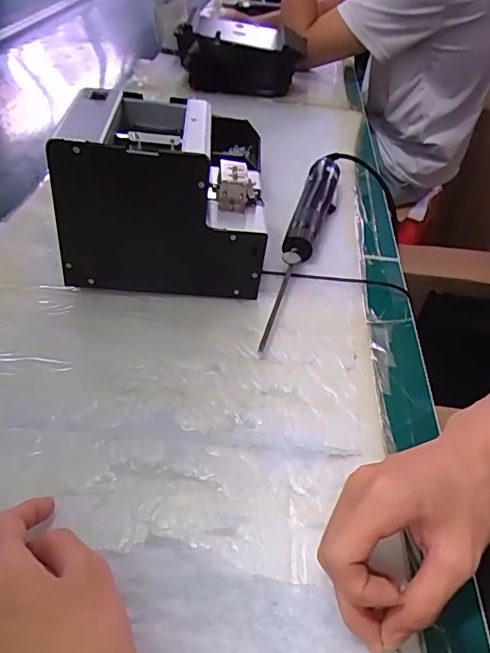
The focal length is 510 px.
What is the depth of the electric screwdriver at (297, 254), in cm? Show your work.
Edge pixels: (334, 159), (260, 355)
True size parallel to the image plane ≈ 23.2 cm
Size in pixels = √((334 − 260)² + (355 − 159)²) = 210 px
Distance from the camera = focal length × true size ÷ size in pixels = 510 × 23.2 ÷ 210 = 56.3 cm
